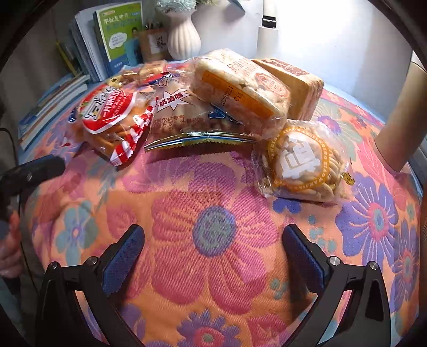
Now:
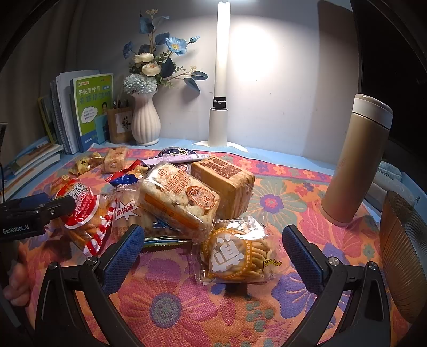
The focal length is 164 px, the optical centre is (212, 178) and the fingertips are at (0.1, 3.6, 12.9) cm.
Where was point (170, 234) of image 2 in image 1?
[228, 129]
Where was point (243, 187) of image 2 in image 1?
[314, 89]
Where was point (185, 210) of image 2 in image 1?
[257, 92]
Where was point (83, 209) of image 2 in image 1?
[115, 108]
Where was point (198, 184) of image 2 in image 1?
[266, 73]
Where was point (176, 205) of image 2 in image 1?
[245, 87]
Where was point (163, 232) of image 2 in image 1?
[220, 126]
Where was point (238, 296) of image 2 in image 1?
[302, 218]
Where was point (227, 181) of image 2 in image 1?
[298, 78]
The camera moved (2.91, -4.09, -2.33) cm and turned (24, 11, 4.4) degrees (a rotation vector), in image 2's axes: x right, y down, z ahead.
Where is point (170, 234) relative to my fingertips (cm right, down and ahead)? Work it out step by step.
Match in image 1: (228, 129)
Lens distortion: too large to triangulate
Estimated depth ≈ 15.3 cm
Right of the camera ≈ -4.2 cm
Down from the camera ≈ 5.6 cm
Offset = (right, down, depth) - fingertips = (-4.2, 5.6, 15.3) - (0.1, 3.6, 12.9) = (-4.3, 2.0, 2.4) cm
If I closed now, would that point be between the fingertips? no
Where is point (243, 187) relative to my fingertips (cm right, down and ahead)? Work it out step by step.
Match in image 1: (314, 89)
Lens distortion: too large to triangulate
Estimated depth ≈ 17.1 cm
Right of the camera = (x - centre x) × depth / focal length = (243 - 212) × 17.1 / 164 = 3.2 cm
Down from the camera = (y - centre y) × depth / focal length = (187 - 178) × 17.1 / 164 = 0.9 cm
Offset = (right, down, depth) - fingertips = (3.2, 0.9, 17.1) - (0.1, 3.6, 12.9) = (3.1, -2.7, 4.2) cm
If I closed now, would that point be between the fingertips? no
